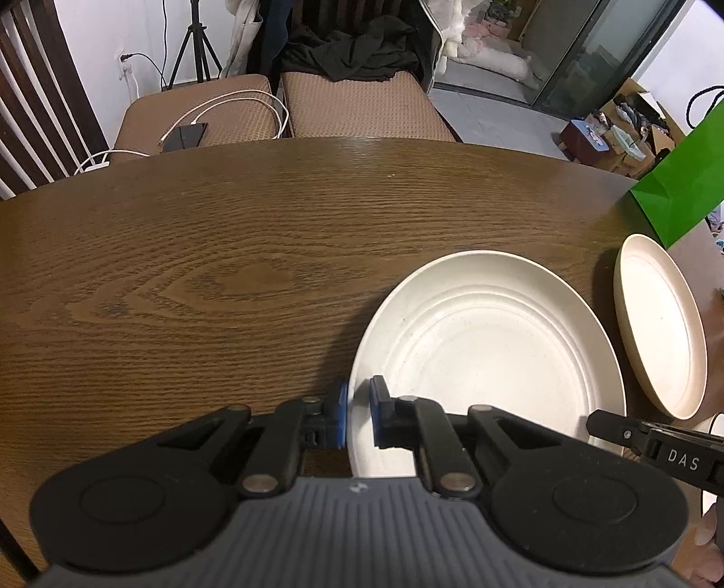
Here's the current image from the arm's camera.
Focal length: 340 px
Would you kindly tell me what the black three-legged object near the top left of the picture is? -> It is the lower part of a black tripod stand.
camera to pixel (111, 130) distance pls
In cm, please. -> 71.1 centimeters
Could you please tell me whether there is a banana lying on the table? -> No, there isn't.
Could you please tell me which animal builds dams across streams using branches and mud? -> Beavers build dams across streams using branches and mud.
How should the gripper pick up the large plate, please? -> Gently, by its rim, keeping it level.
